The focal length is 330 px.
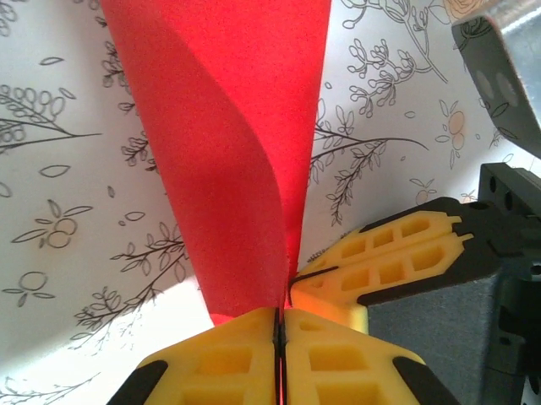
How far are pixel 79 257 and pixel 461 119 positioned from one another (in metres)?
0.178

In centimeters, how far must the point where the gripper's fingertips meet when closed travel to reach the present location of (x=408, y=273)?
4.1

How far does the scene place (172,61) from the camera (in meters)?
0.087

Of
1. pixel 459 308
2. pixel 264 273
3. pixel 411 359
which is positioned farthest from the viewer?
pixel 264 273

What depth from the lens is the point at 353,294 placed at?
103mm

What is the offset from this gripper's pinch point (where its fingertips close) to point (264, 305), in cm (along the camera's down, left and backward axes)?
(0.1, 0.5, -2.0)

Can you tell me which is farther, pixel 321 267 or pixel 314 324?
pixel 321 267

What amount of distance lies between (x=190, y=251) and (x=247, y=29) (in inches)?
2.76

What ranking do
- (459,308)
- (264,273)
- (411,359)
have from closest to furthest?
(411,359), (459,308), (264,273)

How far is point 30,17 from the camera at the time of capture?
0.256 feet

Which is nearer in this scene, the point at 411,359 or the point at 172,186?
the point at 411,359

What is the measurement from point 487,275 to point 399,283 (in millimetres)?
23

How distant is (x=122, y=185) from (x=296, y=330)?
6.3cm

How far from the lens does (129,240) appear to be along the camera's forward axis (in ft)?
0.324

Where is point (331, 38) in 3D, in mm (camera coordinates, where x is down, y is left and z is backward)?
(-60, -21, -120)

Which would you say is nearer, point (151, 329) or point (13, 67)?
point (13, 67)

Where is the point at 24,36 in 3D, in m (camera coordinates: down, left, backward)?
(-0.040, 0.059, -0.078)

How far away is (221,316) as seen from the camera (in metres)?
0.116

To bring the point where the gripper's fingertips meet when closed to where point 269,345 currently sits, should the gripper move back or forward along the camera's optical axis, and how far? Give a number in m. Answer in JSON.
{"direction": "back", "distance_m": 0.025}

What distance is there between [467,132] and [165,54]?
15.6 centimetres

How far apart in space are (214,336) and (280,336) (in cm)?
1.5

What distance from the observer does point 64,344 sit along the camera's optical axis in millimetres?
95

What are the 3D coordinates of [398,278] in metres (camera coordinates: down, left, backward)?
(0.024, -0.040, -0.104)

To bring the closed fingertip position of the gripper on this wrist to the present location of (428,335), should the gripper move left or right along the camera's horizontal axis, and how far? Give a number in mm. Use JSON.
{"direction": "right", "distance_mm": 43}

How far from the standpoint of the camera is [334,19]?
119 mm

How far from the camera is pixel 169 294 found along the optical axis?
108 millimetres

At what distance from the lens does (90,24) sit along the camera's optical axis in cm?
8.4
